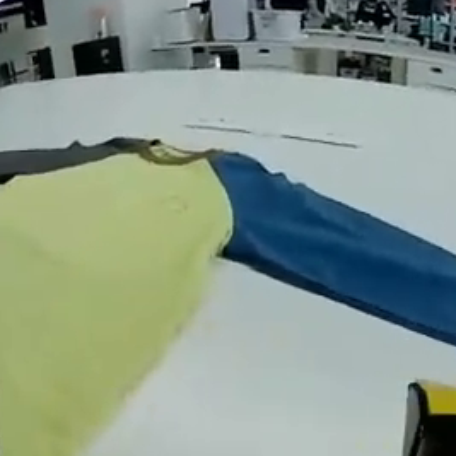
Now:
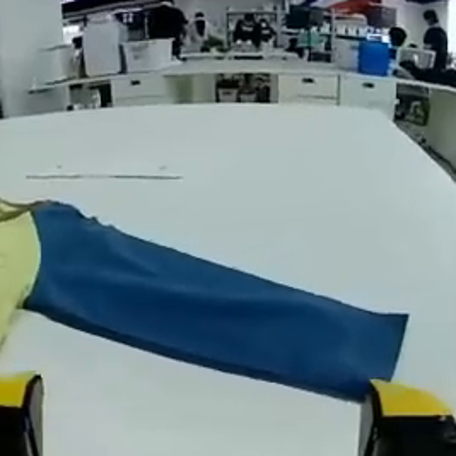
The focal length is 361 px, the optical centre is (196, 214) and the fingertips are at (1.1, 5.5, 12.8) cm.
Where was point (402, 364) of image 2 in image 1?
out of view
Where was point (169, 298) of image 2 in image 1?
[379, 262]
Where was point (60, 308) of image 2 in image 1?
[267, 259]
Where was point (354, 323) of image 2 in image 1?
out of view
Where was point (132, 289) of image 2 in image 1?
[338, 249]
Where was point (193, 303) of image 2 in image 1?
[404, 269]
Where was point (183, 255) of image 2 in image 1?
[380, 222]
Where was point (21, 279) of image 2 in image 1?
[212, 225]
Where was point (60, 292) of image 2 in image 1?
[263, 244]
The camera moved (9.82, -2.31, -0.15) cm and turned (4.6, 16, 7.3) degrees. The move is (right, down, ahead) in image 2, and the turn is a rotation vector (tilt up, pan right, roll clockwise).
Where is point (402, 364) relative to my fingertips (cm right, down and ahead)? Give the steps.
Match in image 1: out of view, so can't triangulate
Depth by eye ≈ 21.1 cm
Right of the camera ≈ 14.6 cm
Down from the camera ≈ 10.7 cm
Offset = (right, down, depth) - fingertips = (14.6, 10.7, 21.1) - (1.1, 5.5, 12.8) = (13.5, 5.2, 8.3) cm
Between the fingers? no
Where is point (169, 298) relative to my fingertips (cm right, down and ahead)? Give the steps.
Match in image 1: (379, 262)
Lens distortion: too large to triangulate
Depth by eye ≈ 29.2 cm
Right of the camera = (x - centre x) × depth / focal length = (169 - 196) × 29.2 / 361 = -2.2 cm
Down from the camera = (y - centre y) × depth / focal length = (298 - 214) × 29.2 / 361 = 6.8 cm
Offset = (right, down, depth) - fingertips = (-2.2, 6.8, 29.2) - (1.1, 5.5, 12.8) = (-3.3, 1.3, 16.4) cm
Between the fingers? no
